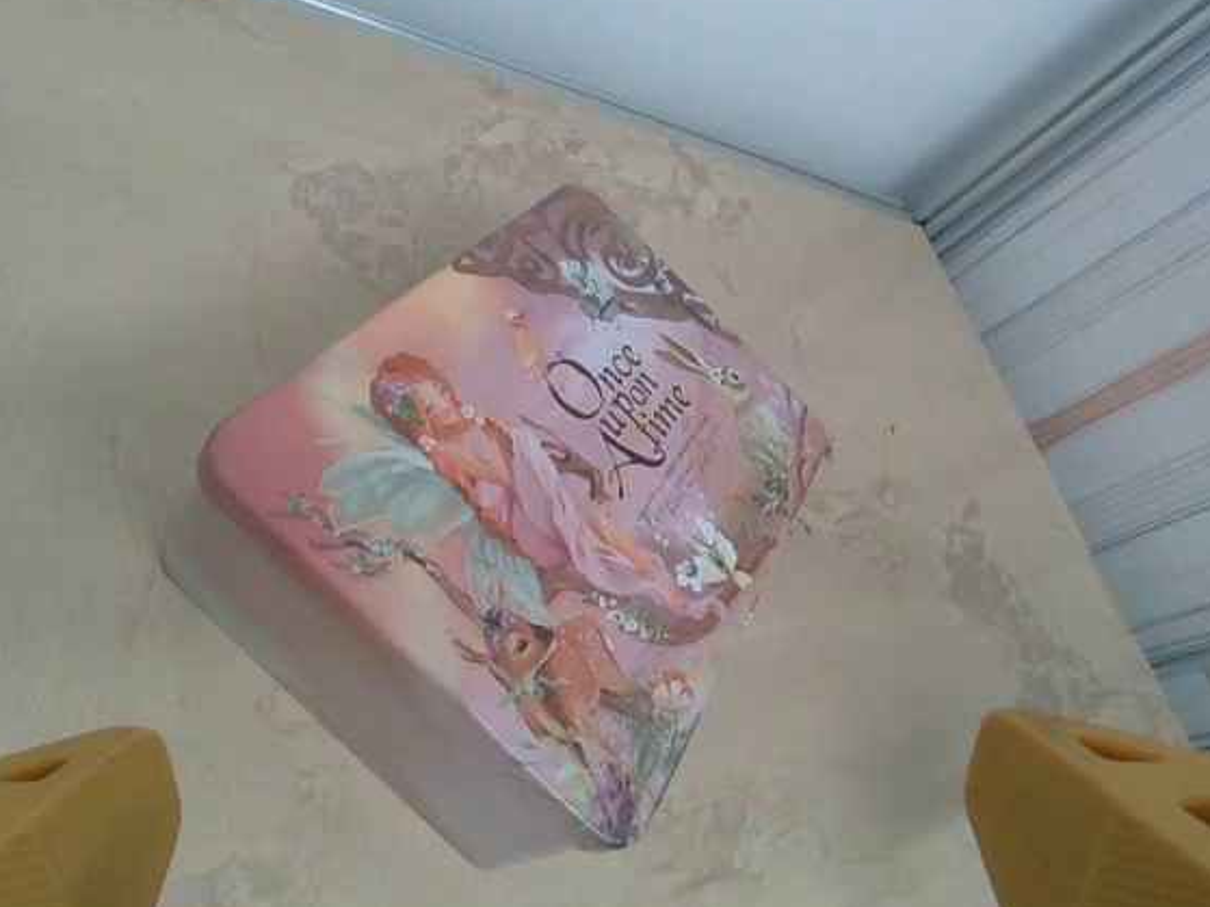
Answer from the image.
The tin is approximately 17.7 cm in width.
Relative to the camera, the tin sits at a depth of 29.1 cm.
